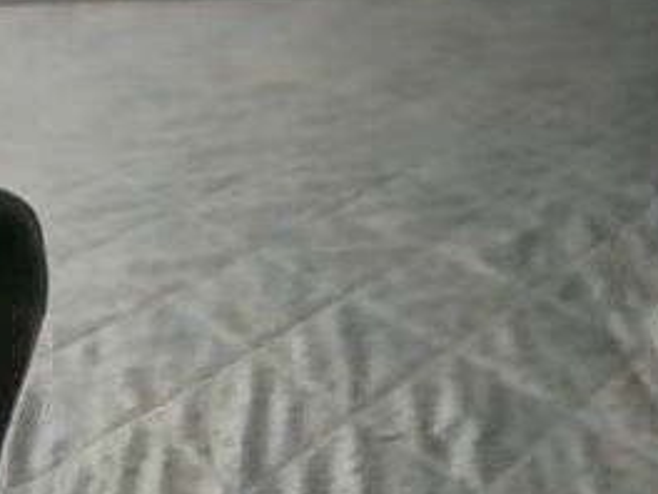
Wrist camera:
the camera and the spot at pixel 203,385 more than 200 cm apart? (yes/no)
no
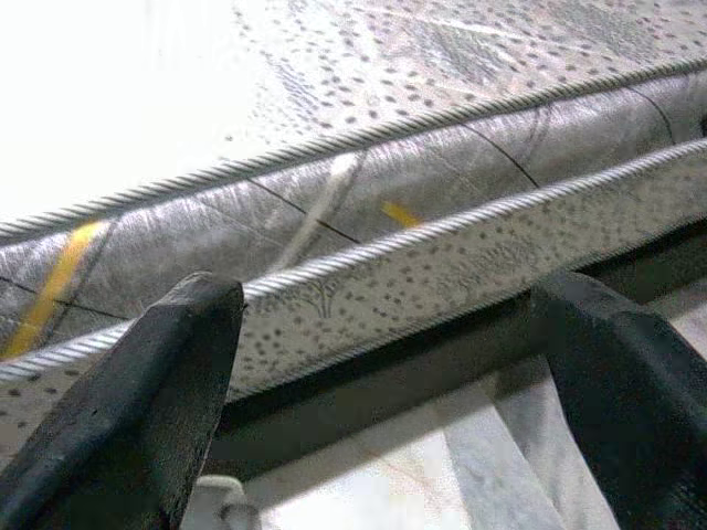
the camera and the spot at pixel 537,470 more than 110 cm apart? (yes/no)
no
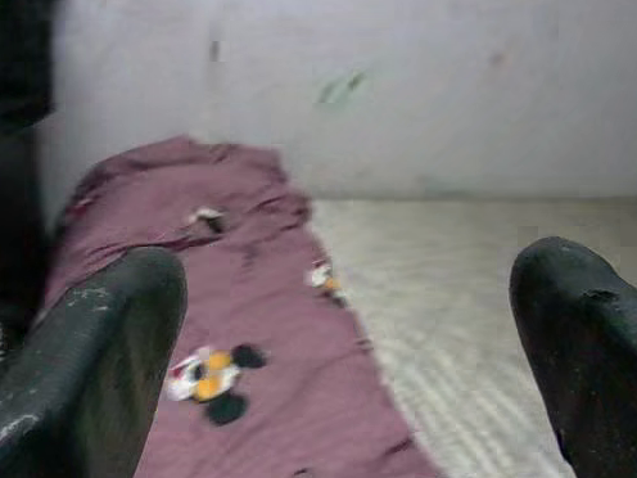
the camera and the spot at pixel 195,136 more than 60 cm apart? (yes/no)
yes
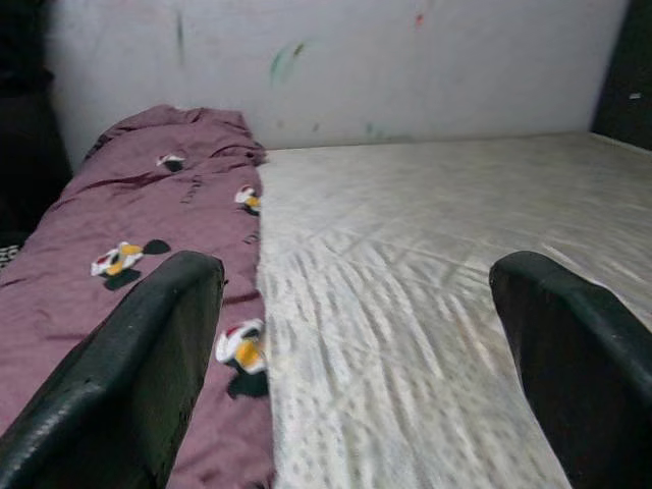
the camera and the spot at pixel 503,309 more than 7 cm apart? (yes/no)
yes
